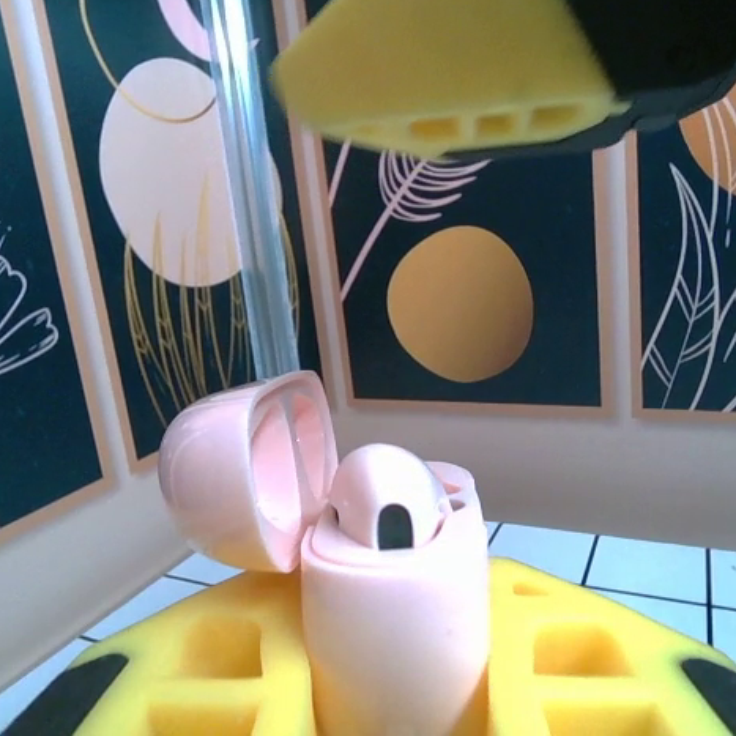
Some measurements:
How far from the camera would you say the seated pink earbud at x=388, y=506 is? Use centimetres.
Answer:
6.3 centimetres or so.
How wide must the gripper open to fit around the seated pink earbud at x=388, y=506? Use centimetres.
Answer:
The seated pink earbud at x=388, y=506: about 1.3 centimetres.
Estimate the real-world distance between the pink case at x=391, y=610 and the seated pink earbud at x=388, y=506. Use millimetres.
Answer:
roughly 10 millimetres
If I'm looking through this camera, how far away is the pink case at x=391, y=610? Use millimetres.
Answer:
The depth is 57 millimetres.
